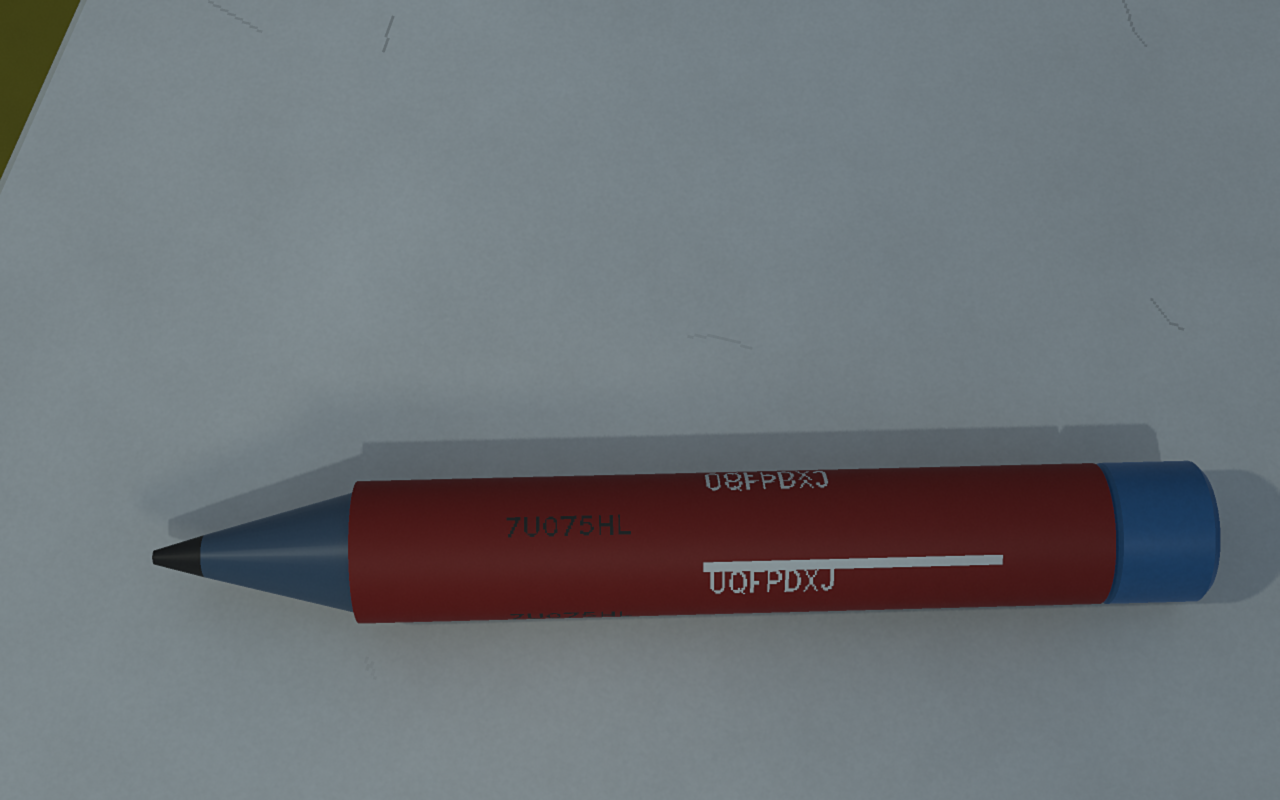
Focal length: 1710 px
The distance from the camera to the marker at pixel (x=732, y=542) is 21 centimeters.
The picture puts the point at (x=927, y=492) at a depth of 22 centimeters.
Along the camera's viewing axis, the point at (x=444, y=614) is 22 centimeters out.
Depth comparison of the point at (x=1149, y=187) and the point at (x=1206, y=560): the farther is the point at (x=1149, y=187).
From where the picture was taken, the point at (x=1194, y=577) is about 22 centimeters away.
